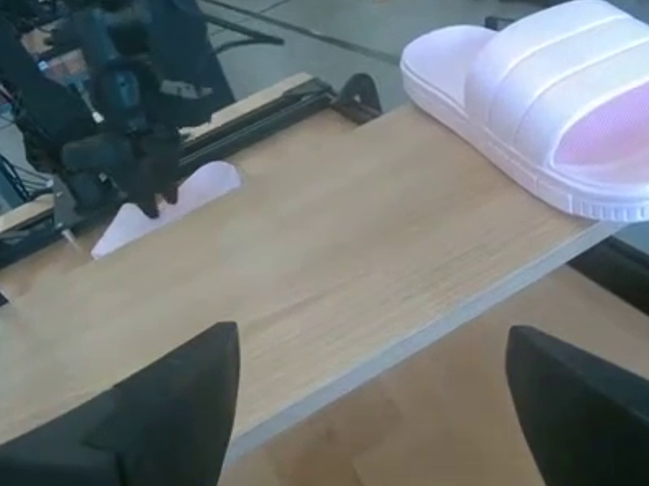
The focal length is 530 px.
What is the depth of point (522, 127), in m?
0.26
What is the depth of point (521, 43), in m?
0.27
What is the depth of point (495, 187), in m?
0.29
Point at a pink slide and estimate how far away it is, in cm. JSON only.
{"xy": [586, 101], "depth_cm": 24.1}
